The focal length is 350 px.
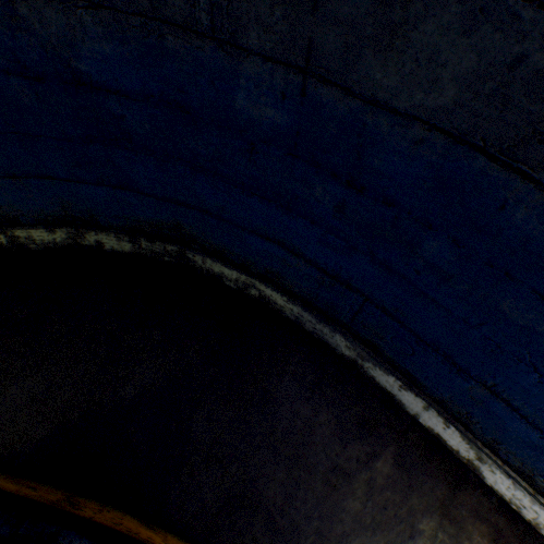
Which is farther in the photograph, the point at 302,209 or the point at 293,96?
the point at 302,209

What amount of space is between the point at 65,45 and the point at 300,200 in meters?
1.17

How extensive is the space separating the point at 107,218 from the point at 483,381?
243 cm

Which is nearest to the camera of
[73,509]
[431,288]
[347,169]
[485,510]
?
[347,169]

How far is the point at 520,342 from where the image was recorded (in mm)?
1329

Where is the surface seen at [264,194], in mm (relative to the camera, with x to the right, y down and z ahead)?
(-37, -382, 1718)

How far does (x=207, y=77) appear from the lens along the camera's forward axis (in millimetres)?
1351

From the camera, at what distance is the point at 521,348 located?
4.40ft

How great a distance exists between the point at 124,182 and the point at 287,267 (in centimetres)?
110

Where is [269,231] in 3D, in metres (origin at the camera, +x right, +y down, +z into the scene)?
(-0.01, -0.22, 1.93)

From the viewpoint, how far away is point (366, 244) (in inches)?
61.3

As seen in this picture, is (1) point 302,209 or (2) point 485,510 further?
(2) point 485,510

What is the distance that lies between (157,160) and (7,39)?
0.74m

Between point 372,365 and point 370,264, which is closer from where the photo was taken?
point 370,264

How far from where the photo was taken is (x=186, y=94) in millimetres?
1460

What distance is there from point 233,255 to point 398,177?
4.34 ft

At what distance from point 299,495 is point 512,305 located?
1.45 m

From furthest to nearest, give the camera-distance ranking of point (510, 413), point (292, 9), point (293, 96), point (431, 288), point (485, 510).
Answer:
point (485, 510), point (510, 413), point (431, 288), point (293, 96), point (292, 9)

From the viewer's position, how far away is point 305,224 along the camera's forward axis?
171 centimetres

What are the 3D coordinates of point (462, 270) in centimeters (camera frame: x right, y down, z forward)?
(72, 0, 131)

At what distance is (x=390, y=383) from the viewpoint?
7.02 ft

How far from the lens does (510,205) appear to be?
3.40 feet

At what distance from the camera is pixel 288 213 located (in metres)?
1.73
